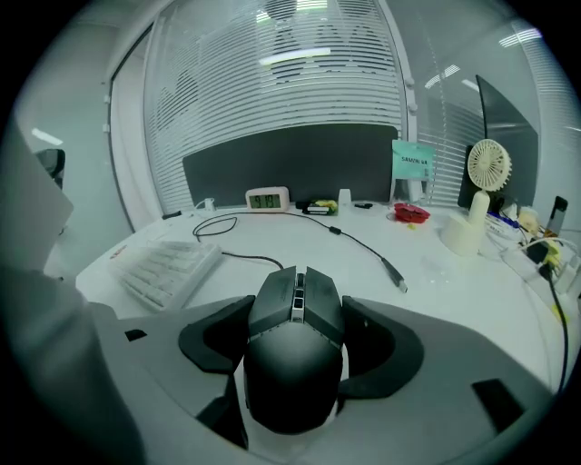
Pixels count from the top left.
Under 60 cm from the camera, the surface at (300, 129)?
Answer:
yes
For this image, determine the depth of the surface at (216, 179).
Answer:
47.6 cm.
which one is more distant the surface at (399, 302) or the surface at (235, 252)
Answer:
That's the surface at (235, 252).
